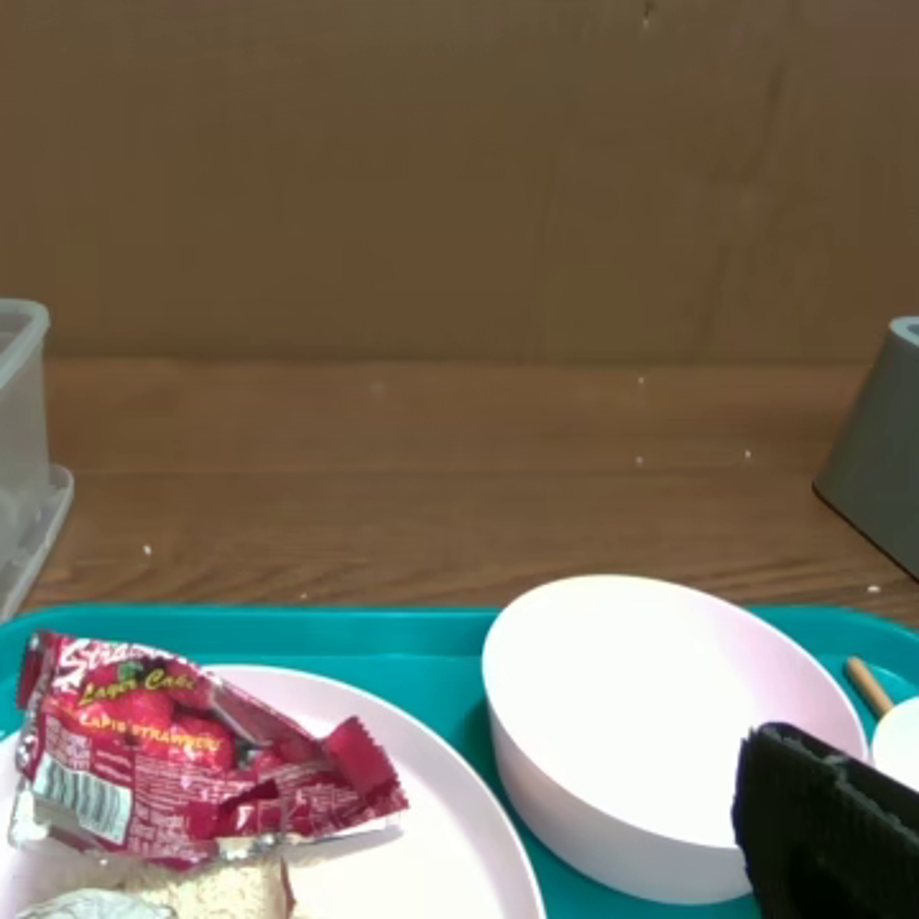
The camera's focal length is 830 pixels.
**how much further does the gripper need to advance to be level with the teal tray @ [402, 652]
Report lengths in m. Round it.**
0.21 m

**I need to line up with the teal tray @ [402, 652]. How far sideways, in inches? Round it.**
right 1 in

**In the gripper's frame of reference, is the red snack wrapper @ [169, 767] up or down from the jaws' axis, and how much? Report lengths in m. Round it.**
down 0.13 m

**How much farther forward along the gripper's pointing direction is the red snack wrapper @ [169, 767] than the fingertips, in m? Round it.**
0.13 m

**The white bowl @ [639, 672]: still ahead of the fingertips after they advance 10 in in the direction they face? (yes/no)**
no

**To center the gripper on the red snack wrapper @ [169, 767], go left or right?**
left

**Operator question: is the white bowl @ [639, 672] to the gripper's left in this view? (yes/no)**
no

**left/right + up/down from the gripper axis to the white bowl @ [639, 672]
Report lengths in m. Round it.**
right 0.11 m, down 0.14 m

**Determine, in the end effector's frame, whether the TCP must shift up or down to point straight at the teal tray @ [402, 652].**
down

